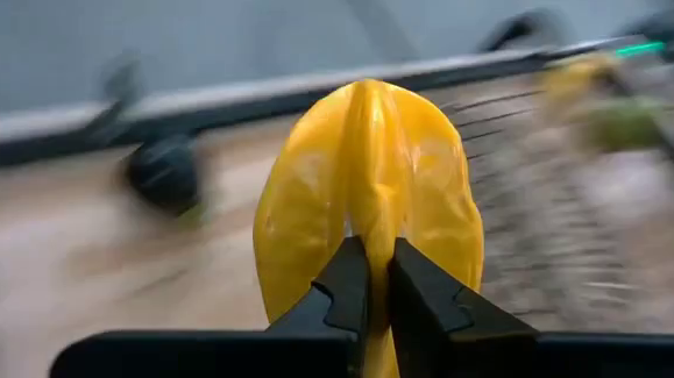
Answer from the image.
<question>how about pixel (187, 189), is it farther than 0.2 m from the camera</question>
<answer>Yes</answer>
<question>Between pixel (135, 236) and pixel (624, 243), which is at greater depth?</question>
<answer>Pixel (624, 243)</answer>
<question>Give the depth of pixel (474, 258) relative to the camera. Roughly is fine.</question>
<answer>Approx. 0.12 m</answer>
<question>Q: distance between pixel (185, 319) and pixel (187, 189)? Roughly is fine.</question>
<answer>Approx. 0.10 m</answer>
<question>Does pixel (185, 319) fall at a range of less than 0.49 m from the camera?</question>
<answer>Yes</answer>
